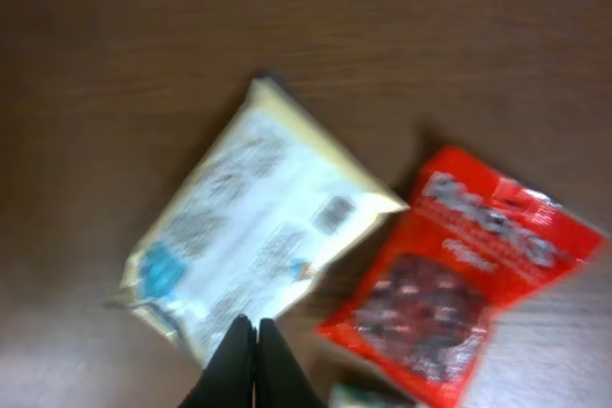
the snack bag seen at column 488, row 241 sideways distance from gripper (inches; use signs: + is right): 5.9
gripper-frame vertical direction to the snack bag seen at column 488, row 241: down
